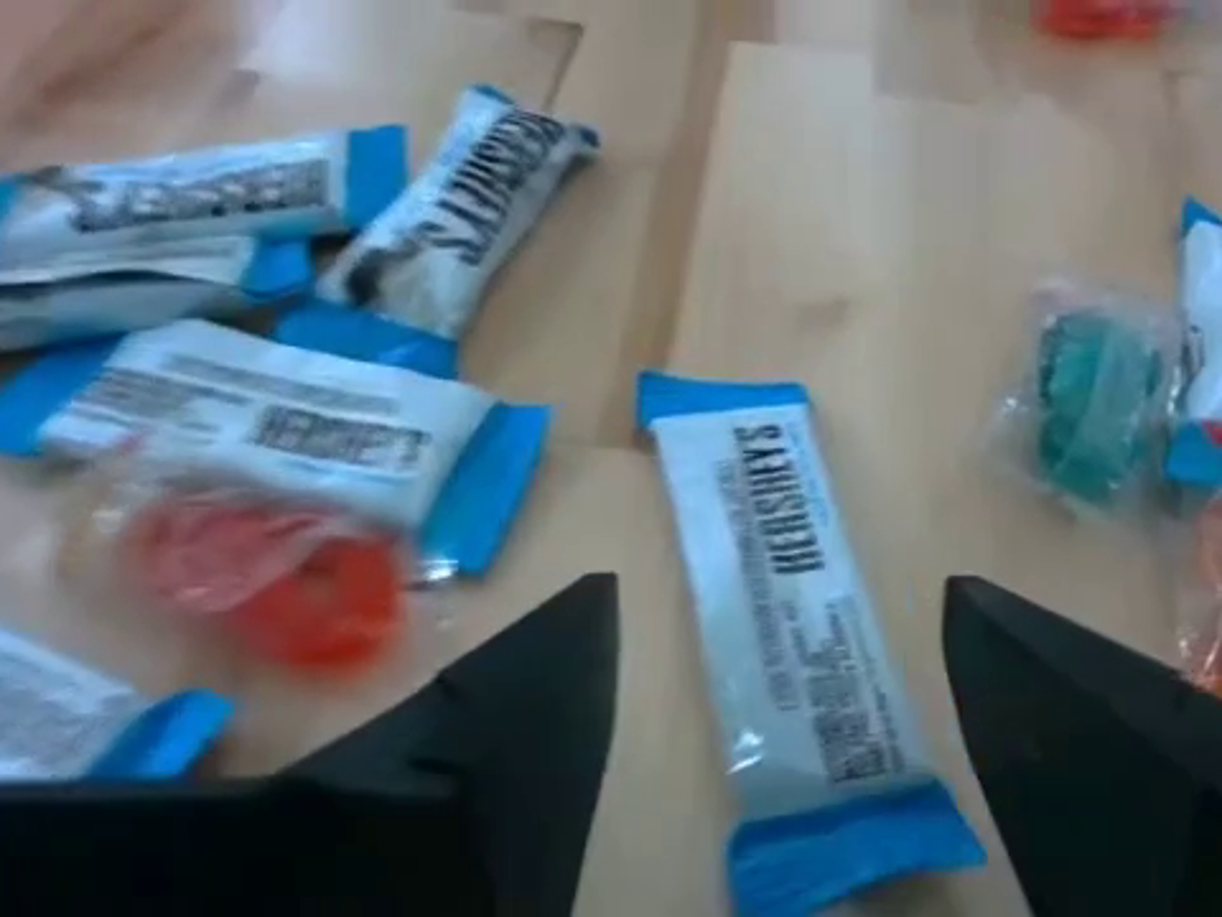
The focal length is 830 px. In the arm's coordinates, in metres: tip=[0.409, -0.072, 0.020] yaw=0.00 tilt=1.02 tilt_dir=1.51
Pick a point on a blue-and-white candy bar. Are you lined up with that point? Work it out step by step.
Blue-and-white candy bar: pixel (793, 638)
Going straight down, the gripper lands at: (768, 666)
Offset right in the image ≈ 0.004 m
Offset up in the image ≈ 0.004 m
Image right, in the arm's axes = (cos(yaw), sin(yaw)) = (cos(0.00), sin(0.00)) = (1.000, 0.000)
Image up, in the arm's axes = (-sin(yaw), cos(yaw)) = (0.000, 1.000)
Move = offset right × image right + offset up × image up = 0.004 × (1.000, 0.000) + 0.004 × (0.000, 1.000) = (0.004, 0.004) m
Goal = tip + move = (0.409, -0.072) + (0.004, 0.004) = (0.413, -0.068) m
Length of the move = √(0.004² + 0.004²) = 0.006 m
Lined up (within 0.02 m)? 0.006 < 0.02, so yes
